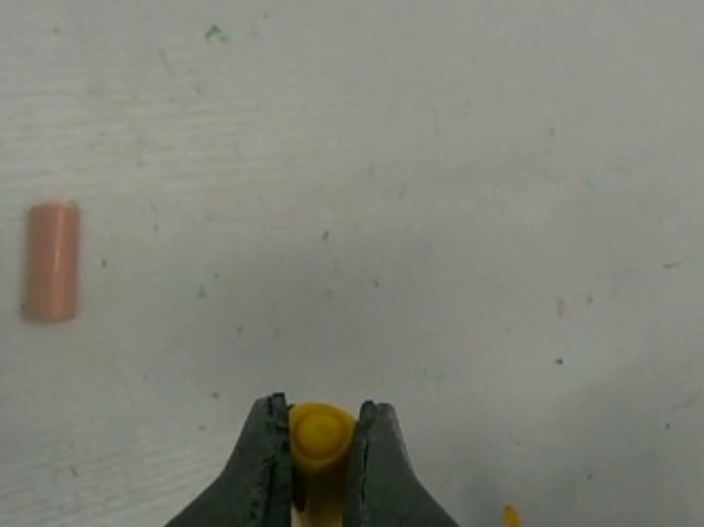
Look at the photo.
Checking: how far is the spot at <550, 199> from my camera right now? Round it. Answer: The depth is 32 cm.
Compared with the spot at <665, 109>, is the small orange-yellow pen cap at pixel <321, 442> farther from the camera? True or false? Answer: false
please estimate depth for the spot at <3, 398>
Round it. Answer: Approximately 23 cm.
Estimate, in the real 3D scene, the distance from the spot at <550, 199> to the small orange-yellow pen cap at pixel <321, 442>. Round it. Answer: ~21 cm
camera to the spot at <599, 122> distance pls
Round it. Answer: 33 cm, roughly.
What is the range offset of the spot at <672, 214> behind the spot at <36, 144>? Round it. Answer: My estimate is 11 cm.
How far away does the spot at <34, 148> sit from the point where this was shot? Round it. Answer: About 23 cm from the camera.
